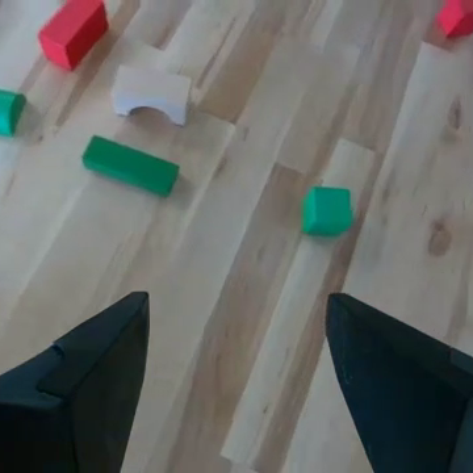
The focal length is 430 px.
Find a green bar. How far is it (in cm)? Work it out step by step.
Location: (128, 166)
Edges: (84, 149), (174, 182)
Size in the image = √((174 - 84)² + (182 - 149)²) = 96 px
Actual size ≈ 7.8 cm
Depth = focal length · actual size / size in the image = 430 · 7.8 / 96 = 34.9 cm
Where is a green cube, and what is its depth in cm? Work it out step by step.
Location: (327, 209)
Edges: (302, 212), (352, 212)
Size in the image = 352 - 302 = 50 px
Actual size ≈ 3.8 cm
Depth = focal length · actual size / size in the image = 430 · 3.8 / 50 = 32.7 cm
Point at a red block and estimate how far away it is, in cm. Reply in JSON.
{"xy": [74, 32], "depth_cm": 36.0}
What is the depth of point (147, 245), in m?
0.338
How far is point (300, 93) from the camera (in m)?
0.394
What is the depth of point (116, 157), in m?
0.344
